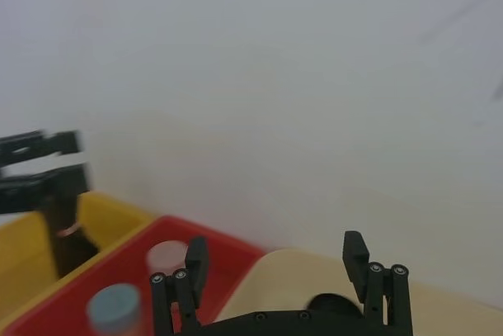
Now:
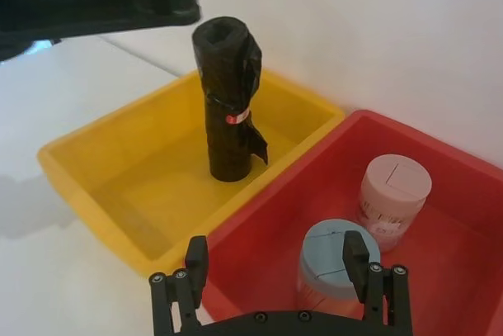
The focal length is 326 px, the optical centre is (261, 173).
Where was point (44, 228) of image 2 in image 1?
out of view
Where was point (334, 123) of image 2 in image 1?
[143, 226]
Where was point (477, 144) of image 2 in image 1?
[230, 227]
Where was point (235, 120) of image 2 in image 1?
[64, 233]
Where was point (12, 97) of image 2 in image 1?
out of view
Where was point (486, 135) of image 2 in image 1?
[232, 221]
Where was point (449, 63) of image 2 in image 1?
[200, 183]
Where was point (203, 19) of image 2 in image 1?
[60, 165]
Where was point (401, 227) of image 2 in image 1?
hidden
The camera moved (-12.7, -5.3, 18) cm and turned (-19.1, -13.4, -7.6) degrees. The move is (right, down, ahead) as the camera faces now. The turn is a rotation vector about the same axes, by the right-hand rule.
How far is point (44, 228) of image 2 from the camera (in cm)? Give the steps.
In image 1: out of view, so can't triangulate
Estimated depth: about 31.5 cm
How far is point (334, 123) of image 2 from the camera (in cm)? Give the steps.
In image 1: (143, 226)
Lens distortion: small
Without the rotation = (143, 226) rotated by (19.1, 13.4, 7.6) degrees = (225, 106)
Disparity in x = 225 - 334 = -109 px
Pixels from centre = 225 - 261 = -36 px
Depth = (focal length * move right - pixels from centre * move ahead) / disparity = (326 * (-12.7) - (-36) * 18) / (-109) = (-4140.2 - (-648)) / (-109) = -3492.2 / (-109) = 32.0 cm
